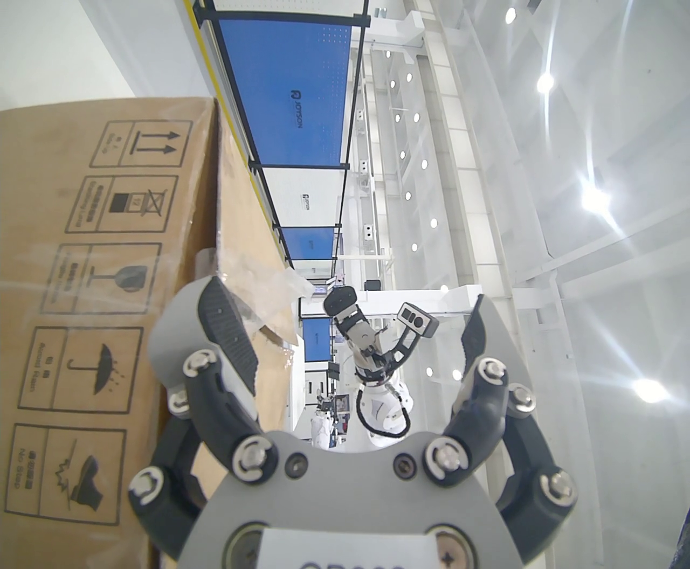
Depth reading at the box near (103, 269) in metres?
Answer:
It's roughly 0.11 m from the lens.
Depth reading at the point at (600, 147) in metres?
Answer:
It's roughly 3.14 m from the lens.
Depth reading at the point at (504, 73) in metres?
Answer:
It's roughly 4.42 m from the lens.
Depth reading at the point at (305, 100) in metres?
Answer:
It's roughly 2.22 m from the lens.
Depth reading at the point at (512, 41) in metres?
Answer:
It's roughly 4.16 m from the lens.
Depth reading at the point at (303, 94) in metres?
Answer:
It's roughly 2.17 m from the lens.
